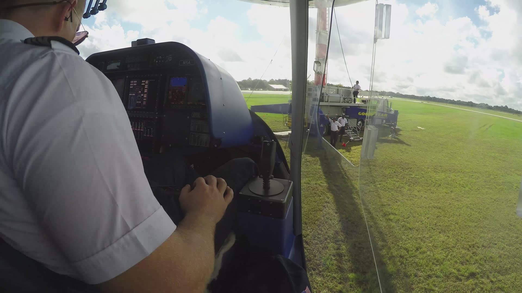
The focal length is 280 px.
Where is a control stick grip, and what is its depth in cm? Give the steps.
Pixel: (267, 162)
Opposite edges: (265, 188), (269, 141)
Span in the image = sqrt((269 - 265)^2 + (188 - 141)^2) = 47 px
True span: about 14.0 cm
Depth = focal length * true span / span in the image = 280 * 14.0 / 47 = 83.4 cm
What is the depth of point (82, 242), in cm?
35.6
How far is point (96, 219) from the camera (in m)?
0.355
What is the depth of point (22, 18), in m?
0.440
